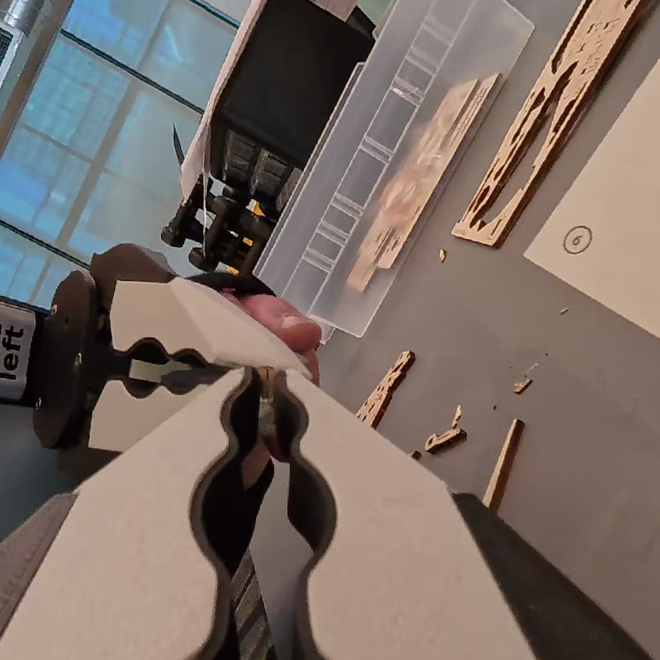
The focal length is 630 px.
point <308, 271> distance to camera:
53 centimeters
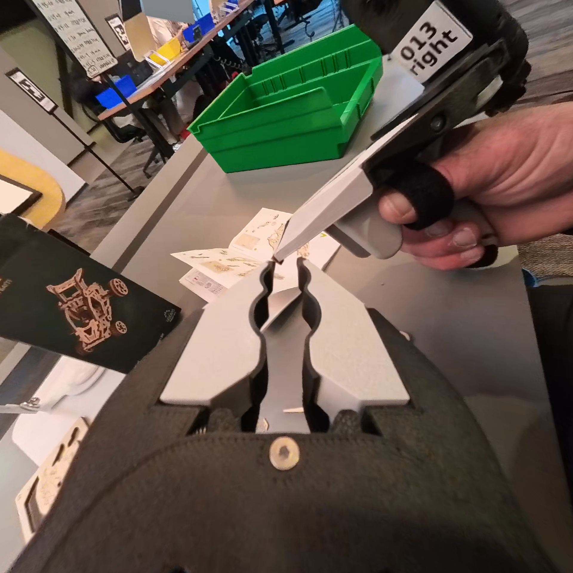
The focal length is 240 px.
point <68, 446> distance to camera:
27 centimeters
